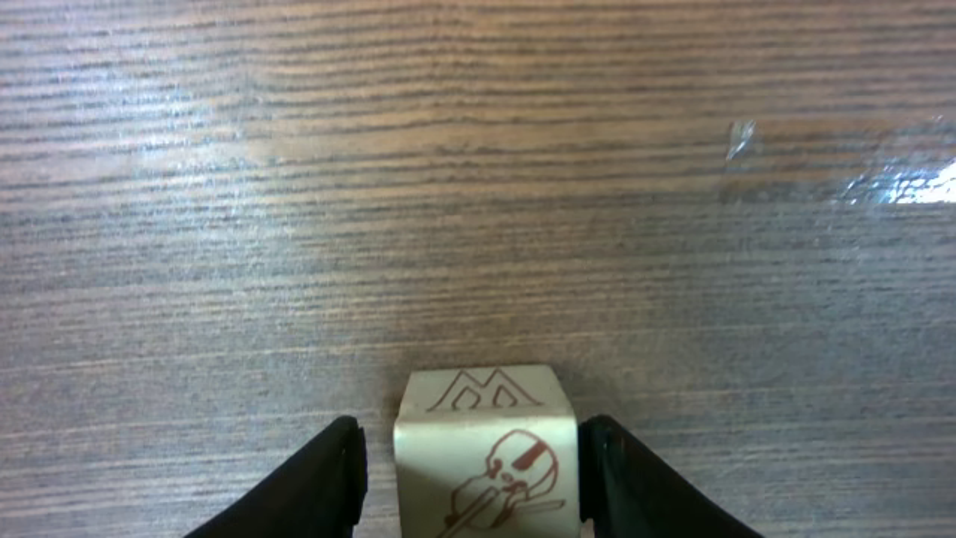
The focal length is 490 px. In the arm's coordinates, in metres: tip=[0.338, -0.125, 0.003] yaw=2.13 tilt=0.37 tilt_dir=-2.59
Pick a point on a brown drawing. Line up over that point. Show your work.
Brown drawing: at (493, 498)
Spot straight below the gripper: (474, 441)
Offset right in the image ~ 0.003 m
Offset up in the image ~ -0.003 m
Image right, in the arm's axes = (cos(yaw), sin(yaw)) = (cos(2.13), sin(2.13)) = (-0.531, 0.848)
Image up, in the arm's axes = (-sin(yaw), cos(yaw)) = (-0.848, -0.531)
Move = offset right * image right + offset up * image up = 0.003 * (-0.531, 0.848) + (-0.003) * (-0.848, -0.531) = (0.001, 0.004) m
Goal = tip + move = (0.338, -0.125) + (0.001, 0.004) = (0.339, -0.121) m
Length of the move = sqrt(0.001**2 + 0.004**2) = 0.004 m
Lined up already (within 0.02 m)? 0.004 < 0.02, so yes
